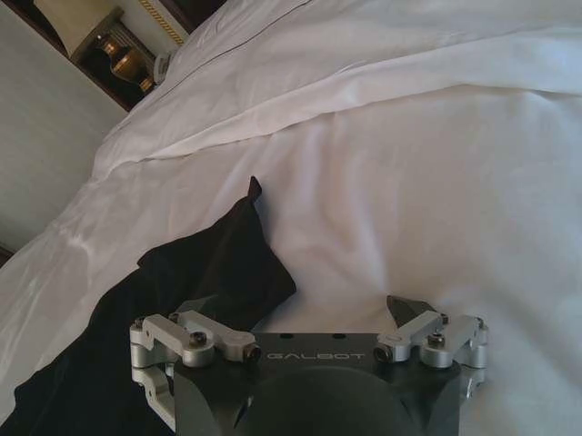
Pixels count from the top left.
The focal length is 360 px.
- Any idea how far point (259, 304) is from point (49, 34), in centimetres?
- Roughly 361.5 centimetres in a straight line.
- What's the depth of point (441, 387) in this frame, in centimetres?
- The camera is 10.3 centimetres from point (441, 387).
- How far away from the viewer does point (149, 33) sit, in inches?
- It's about 86.3 inches away.
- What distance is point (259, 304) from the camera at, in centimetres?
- Estimated at 25.9 centimetres.
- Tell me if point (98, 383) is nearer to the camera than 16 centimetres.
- no
